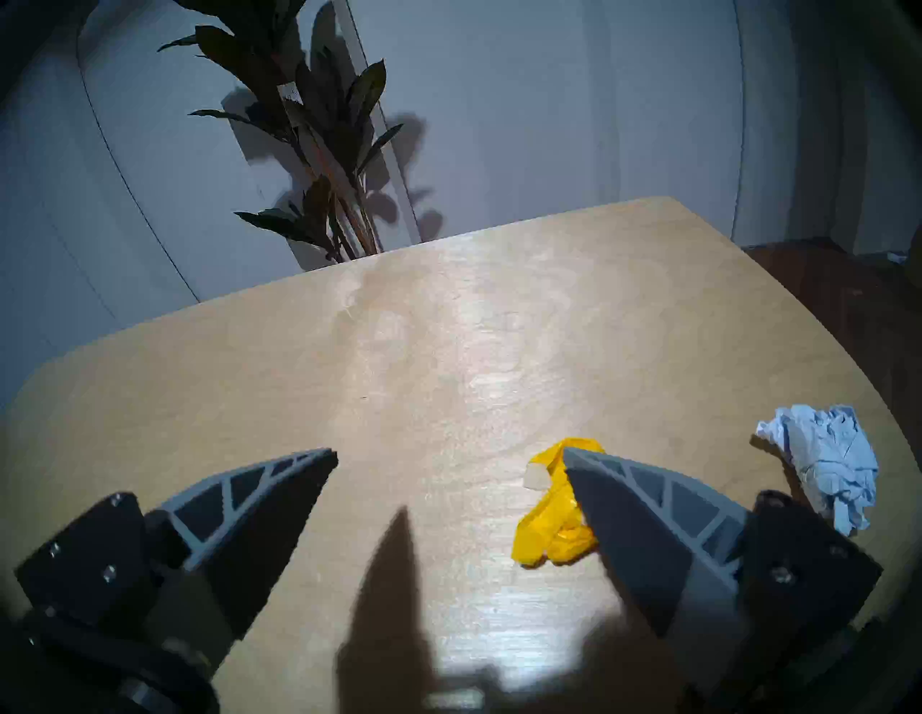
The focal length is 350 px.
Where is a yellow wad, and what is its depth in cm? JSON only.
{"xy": [554, 519], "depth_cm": 11.6}
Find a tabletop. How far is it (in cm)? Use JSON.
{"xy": [449, 349], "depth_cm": 23.4}
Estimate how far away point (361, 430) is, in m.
0.199
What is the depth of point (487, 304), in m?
0.262
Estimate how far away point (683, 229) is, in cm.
27.4
